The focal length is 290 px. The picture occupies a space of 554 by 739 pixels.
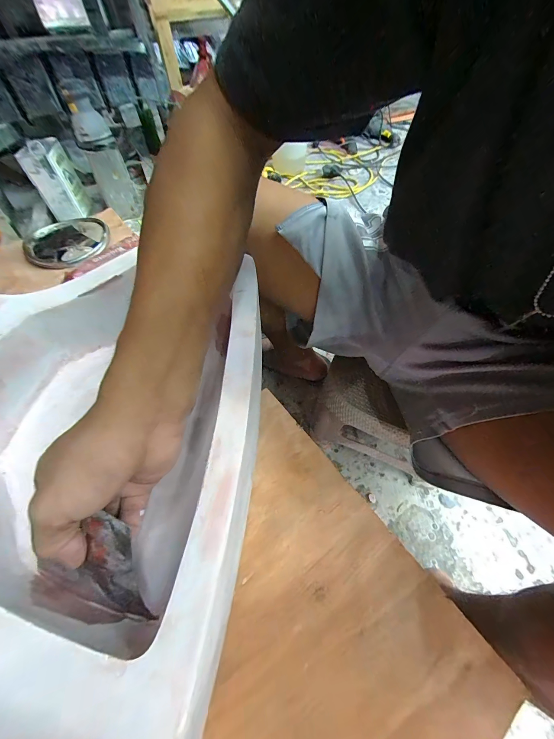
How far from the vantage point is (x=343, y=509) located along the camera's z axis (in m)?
0.309

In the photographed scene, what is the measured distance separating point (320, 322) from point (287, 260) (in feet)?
0.329

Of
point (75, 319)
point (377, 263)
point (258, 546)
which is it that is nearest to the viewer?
point (258, 546)

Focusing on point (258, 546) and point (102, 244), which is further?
point (102, 244)

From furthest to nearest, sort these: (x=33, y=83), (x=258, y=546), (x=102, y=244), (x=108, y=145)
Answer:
(x=33, y=83), (x=108, y=145), (x=102, y=244), (x=258, y=546)

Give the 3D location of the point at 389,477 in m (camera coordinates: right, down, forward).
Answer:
(0.224, 0.215, 0.577)

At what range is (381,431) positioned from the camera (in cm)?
46.6

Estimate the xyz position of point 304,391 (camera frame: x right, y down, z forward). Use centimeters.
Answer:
(6.6, 5.2, 68.4)

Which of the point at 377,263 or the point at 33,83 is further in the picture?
the point at 33,83

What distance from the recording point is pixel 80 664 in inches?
5.97

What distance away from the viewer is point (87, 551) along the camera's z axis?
0.200 metres

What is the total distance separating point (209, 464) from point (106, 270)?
0.868 feet

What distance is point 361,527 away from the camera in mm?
298

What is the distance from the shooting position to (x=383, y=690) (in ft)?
0.764

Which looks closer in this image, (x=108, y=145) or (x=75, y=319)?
(x=75, y=319)

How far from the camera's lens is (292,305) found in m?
0.461

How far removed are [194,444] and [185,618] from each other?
0.499ft

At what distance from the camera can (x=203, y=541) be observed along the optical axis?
0.181m

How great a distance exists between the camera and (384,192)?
117.4cm

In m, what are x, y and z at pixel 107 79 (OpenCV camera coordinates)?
(-0.705, -1.207, 1.204)

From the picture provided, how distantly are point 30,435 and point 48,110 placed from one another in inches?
64.51

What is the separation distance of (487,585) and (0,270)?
1.036 metres

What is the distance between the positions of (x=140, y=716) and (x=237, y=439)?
0.471 ft
